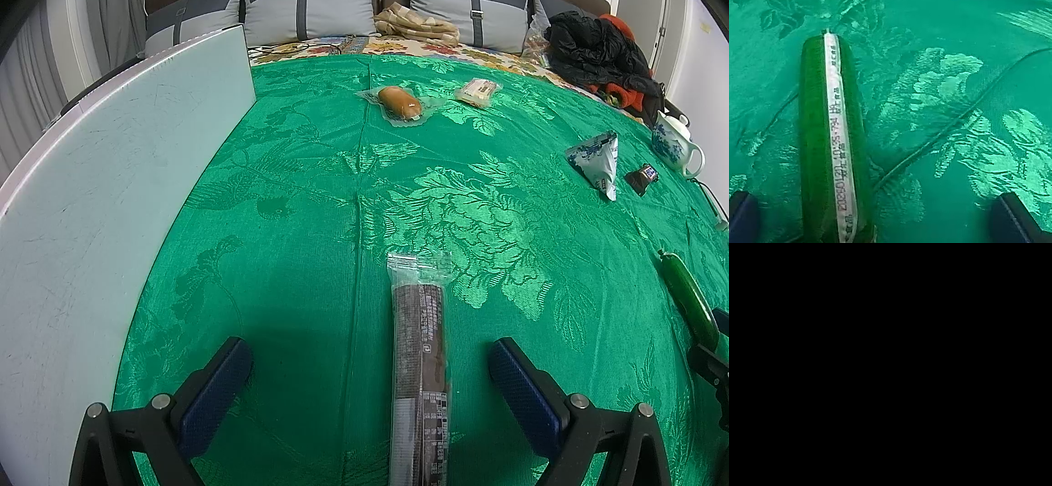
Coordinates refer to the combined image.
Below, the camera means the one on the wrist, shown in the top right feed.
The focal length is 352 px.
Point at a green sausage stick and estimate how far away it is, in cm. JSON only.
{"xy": [831, 144], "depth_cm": 11.0}
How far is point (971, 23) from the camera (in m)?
0.177
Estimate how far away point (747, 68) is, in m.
0.163
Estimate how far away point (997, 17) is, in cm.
18.2
